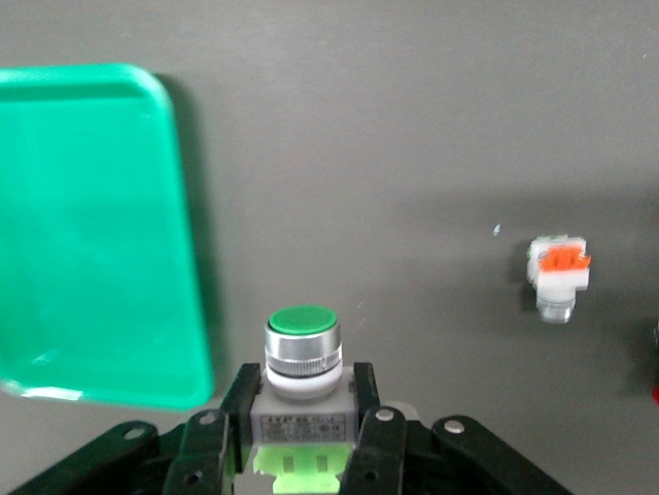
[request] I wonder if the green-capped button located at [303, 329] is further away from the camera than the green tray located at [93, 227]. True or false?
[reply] False
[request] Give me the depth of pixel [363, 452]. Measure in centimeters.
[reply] About 9.4 centimeters
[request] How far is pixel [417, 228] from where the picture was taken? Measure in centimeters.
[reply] About 34.0 centimeters
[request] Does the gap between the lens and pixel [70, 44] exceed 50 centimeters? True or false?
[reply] False
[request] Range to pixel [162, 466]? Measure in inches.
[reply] About 4.2 inches
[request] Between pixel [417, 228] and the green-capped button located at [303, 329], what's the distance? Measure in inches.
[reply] About 8.8 inches
